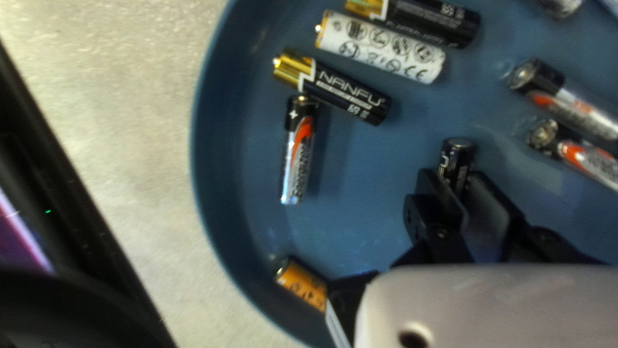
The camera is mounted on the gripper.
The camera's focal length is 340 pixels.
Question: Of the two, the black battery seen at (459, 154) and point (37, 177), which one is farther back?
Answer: point (37, 177)

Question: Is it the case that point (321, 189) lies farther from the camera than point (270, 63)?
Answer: Yes.

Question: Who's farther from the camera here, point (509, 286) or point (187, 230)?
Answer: point (187, 230)

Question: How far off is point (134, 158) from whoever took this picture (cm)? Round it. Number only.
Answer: 17

